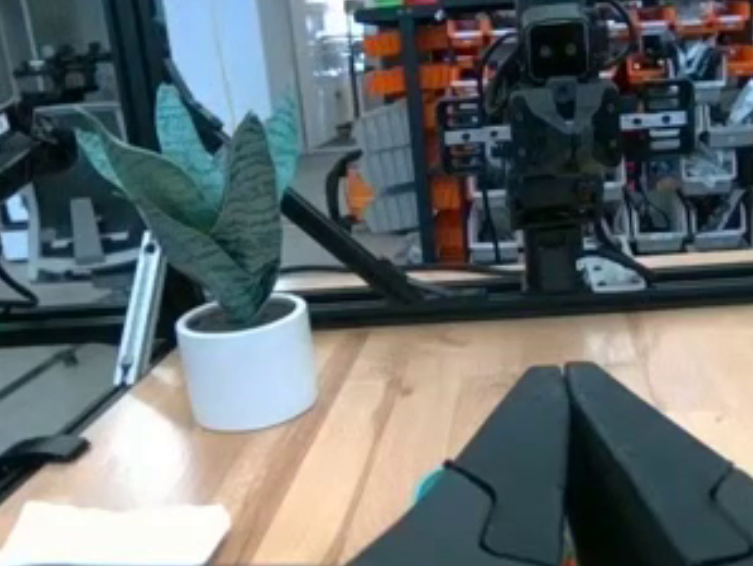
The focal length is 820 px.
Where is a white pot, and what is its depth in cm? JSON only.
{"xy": [248, 365], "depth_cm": 56.6}
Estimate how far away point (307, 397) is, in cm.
60.6
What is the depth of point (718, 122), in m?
2.261
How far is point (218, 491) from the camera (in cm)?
49.7
